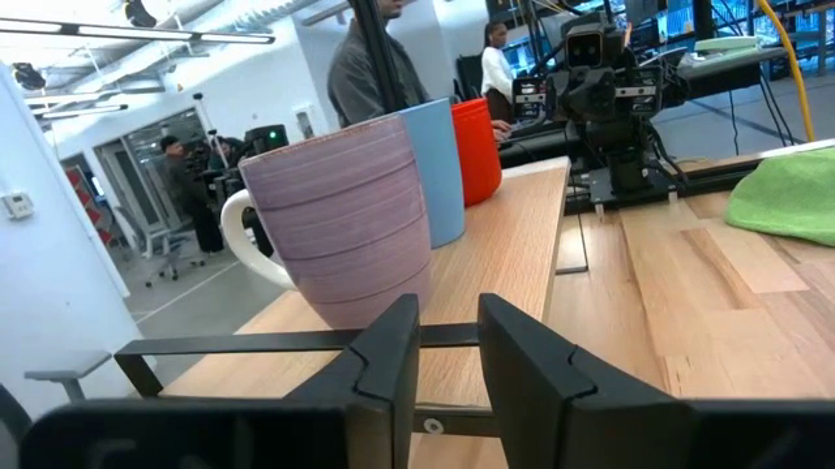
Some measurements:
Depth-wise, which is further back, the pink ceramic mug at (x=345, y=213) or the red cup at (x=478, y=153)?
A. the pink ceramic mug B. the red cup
B.

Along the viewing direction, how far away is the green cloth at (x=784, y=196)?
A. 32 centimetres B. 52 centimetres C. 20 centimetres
B.

